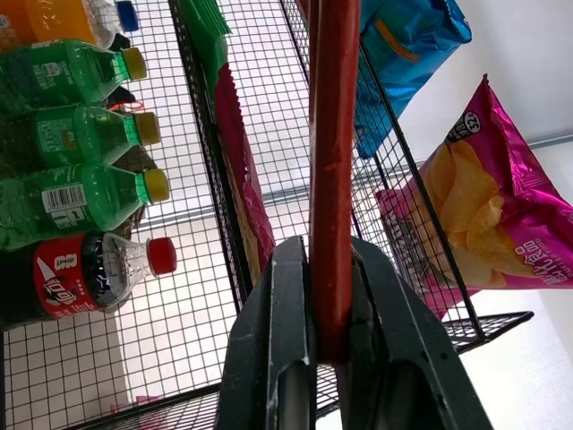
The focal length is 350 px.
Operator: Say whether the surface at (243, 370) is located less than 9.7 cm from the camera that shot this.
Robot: Yes.
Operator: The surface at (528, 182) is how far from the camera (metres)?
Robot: 0.18 m.
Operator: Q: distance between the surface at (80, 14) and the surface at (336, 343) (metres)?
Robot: 0.39 m.
